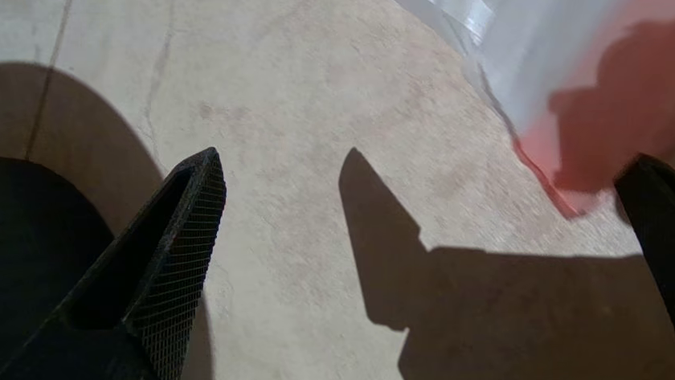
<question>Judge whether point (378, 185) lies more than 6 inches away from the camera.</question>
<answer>yes</answer>
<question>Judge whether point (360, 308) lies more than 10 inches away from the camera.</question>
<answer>no</answer>
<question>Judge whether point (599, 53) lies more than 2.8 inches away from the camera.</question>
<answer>yes</answer>
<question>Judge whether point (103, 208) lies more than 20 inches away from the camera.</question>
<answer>no</answer>
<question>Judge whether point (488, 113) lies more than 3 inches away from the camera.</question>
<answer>yes</answer>
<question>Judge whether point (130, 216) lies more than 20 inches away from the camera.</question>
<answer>no</answer>
